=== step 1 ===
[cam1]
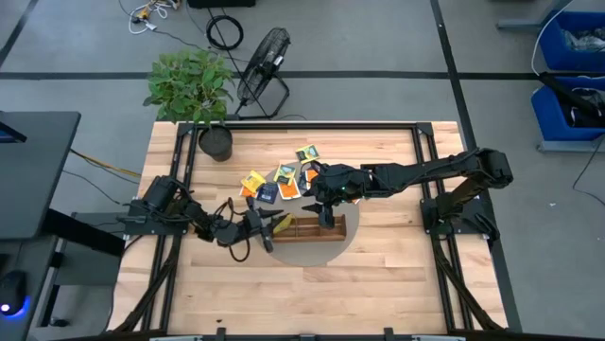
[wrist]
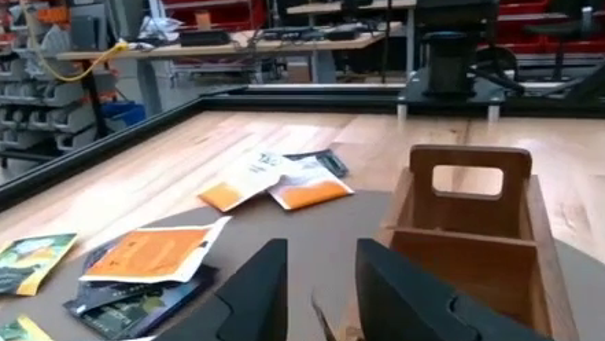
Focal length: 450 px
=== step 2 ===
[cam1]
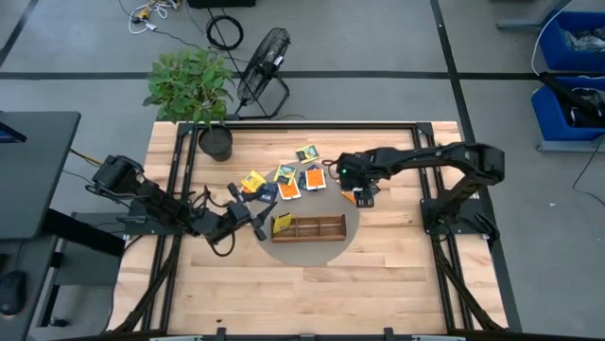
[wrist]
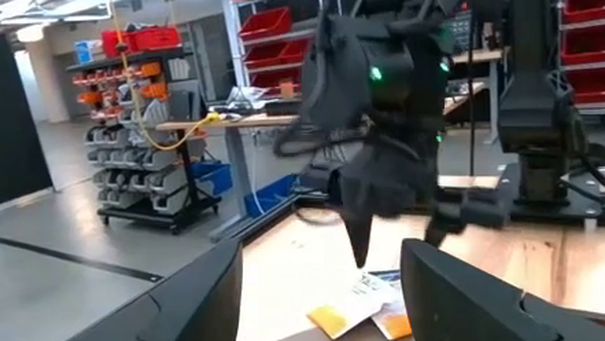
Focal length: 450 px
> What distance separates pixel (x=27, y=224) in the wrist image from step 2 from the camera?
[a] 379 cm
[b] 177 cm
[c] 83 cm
[a] 379 cm
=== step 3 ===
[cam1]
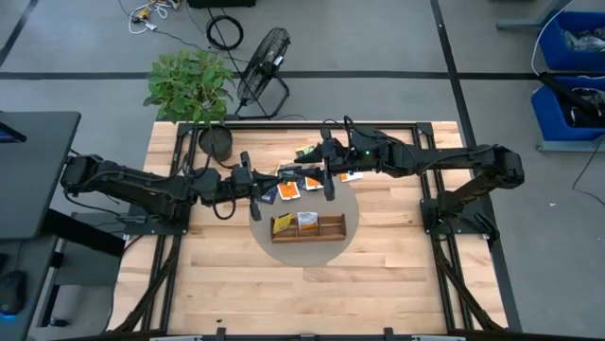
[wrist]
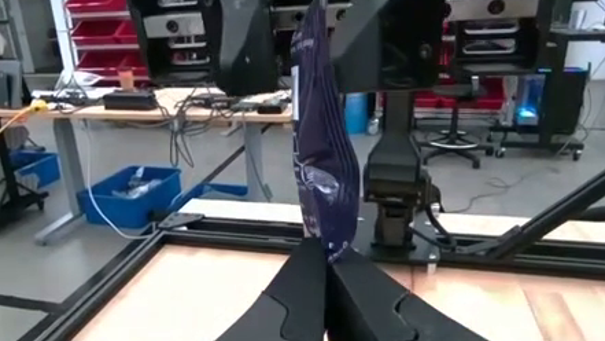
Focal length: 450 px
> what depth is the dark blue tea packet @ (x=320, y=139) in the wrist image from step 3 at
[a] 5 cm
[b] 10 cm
[b] 10 cm
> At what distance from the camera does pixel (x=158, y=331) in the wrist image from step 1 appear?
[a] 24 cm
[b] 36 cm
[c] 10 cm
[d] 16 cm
[a] 24 cm
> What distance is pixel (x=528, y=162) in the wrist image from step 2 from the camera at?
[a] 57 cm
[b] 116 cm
[a] 57 cm
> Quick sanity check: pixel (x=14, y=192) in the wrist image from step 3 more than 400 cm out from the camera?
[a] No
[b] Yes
[a] No
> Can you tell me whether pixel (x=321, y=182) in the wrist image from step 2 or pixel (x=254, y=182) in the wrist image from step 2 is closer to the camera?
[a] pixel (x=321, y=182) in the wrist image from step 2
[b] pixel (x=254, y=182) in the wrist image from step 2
[a] pixel (x=321, y=182) in the wrist image from step 2
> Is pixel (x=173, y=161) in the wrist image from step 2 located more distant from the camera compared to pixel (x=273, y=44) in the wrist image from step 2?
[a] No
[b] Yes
[a] No
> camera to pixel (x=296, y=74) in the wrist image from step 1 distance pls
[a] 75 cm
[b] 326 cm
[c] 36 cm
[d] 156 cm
[b] 326 cm
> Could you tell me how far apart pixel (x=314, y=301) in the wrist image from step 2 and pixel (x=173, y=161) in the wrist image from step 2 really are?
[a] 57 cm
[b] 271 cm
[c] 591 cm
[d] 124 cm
[b] 271 cm
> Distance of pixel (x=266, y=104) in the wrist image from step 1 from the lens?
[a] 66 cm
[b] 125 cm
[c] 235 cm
[a] 66 cm
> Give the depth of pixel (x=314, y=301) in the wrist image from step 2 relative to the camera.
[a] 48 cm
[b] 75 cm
[a] 48 cm
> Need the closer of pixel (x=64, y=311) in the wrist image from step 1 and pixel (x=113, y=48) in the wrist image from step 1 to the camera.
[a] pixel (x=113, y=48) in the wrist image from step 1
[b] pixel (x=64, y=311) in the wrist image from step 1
[b] pixel (x=64, y=311) in the wrist image from step 1
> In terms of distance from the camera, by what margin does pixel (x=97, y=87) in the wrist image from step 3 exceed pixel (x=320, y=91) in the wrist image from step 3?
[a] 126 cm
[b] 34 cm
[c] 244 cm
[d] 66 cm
[c] 244 cm
